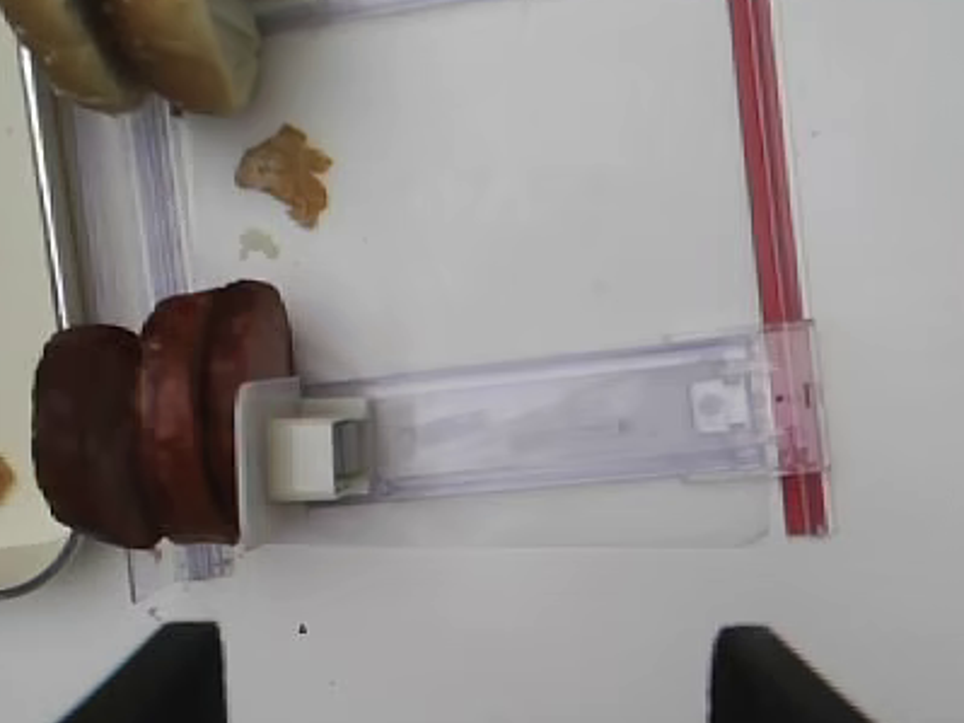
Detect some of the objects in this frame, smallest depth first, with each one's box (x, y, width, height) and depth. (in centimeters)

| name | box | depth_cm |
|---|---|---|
| brown burger patty | [34, 324, 128, 225] | 25.5 |
| brown burger patty | [135, 293, 102, 251] | 26.5 |
| brown burger patty | [198, 280, 97, 262] | 27.5 |
| brown food crumb | [234, 123, 99, 107] | 32.0 |

